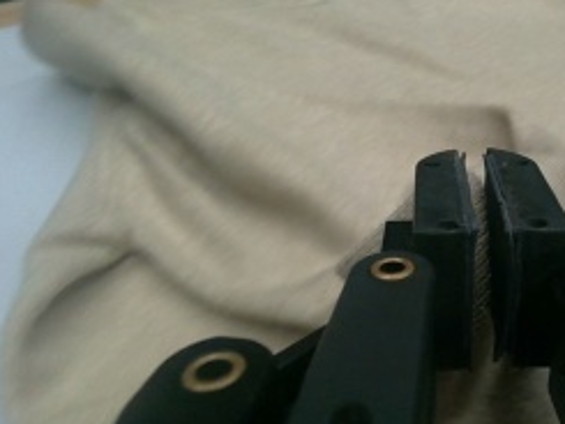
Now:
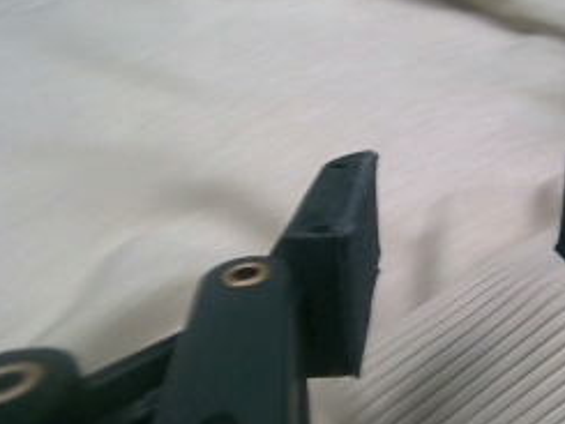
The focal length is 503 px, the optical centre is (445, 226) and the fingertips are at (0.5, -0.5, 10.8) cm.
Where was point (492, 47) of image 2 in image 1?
out of view
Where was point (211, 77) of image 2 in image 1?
[449, 58]
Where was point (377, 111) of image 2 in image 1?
out of view
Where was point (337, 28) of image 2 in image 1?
[539, 24]
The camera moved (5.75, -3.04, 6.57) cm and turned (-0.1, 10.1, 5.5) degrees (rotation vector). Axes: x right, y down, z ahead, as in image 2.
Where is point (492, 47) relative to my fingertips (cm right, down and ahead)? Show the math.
Same point in image 1: out of view, so can't triangulate
Estimated depth ~ 32.0 cm
Right of the camera = (x - centre x) * depth / focal length = (492 - 445) * 32.0 / 503 = 3.0 cm
Down from the camera = (y - centre y) * depth / focal length = (47 - 226) * 32.0 / 503 = -11.4 cm
From the fingertips = (right, down, depth) - fingertips = (3.0, -11.4, 32.0) - (0.5, -0.5, 10.8) = (2.5, -10.9, 21.2) cm
Between the fingers? no
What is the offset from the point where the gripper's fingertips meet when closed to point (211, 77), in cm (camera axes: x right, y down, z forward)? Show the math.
Same point in image 1: (449, 58)
Lens distortion: small
Corrected for the turn = (449, 58) rotated by (0.1, -10.1, -5.5) degrees = (343, 59)
Parallax in x = 343 - 211 = 132 px
Pixels from centre = 343 - 445 = -102 px
Depth = (focal length * move right - pixels from centre * move ahead) / parallax = (503 * 5.75 - (-102) * 6.57) / 132 = (2892.25 - (-670.14)) / 132 = 3562.39 / 132 = 27.0 cm
Right of the camera ~ -12.7 cm
Down from the camera ~ -8.1 cm
From the fingertips = (right, down, depth) - fingertips = (-12.7, -8.1, 27.0) - (0.5, -0.5, 10.8) = (-13.2, -7.6, 16.2) cm
Between the fingers? no
